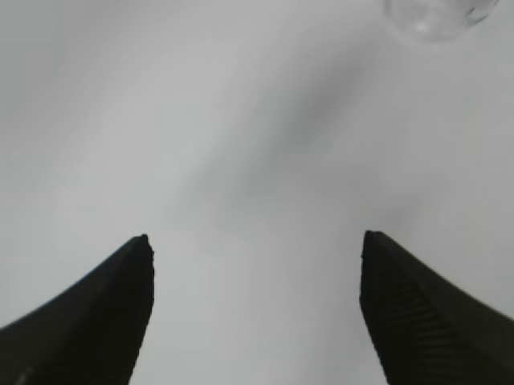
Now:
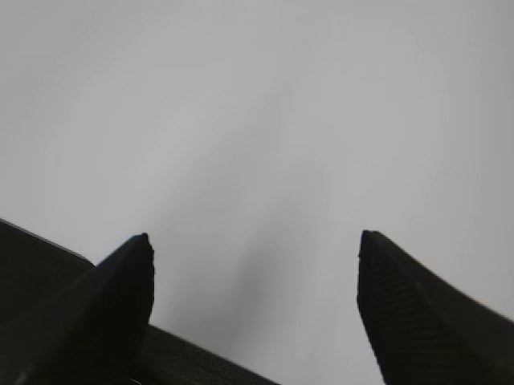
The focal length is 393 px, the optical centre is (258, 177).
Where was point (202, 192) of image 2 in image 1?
out of view
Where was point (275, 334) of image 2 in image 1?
out of view
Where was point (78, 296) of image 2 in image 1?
on the gripper
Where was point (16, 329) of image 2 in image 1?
on the gripper
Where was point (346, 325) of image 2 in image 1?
out of view
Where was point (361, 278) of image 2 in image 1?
on the gripper
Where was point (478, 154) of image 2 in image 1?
out of view
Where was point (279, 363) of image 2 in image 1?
out of view
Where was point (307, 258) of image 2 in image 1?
out of view
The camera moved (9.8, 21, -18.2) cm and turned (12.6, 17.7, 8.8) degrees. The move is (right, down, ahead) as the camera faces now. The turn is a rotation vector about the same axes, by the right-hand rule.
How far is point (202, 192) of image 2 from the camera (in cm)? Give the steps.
Same point in image 1: out of view, so can't triangulate
Depth ~ 36.6 cm
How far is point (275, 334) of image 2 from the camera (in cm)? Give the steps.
Same point in image 1: out of view, so can't triangulate
Depth ~ 31.6 cm
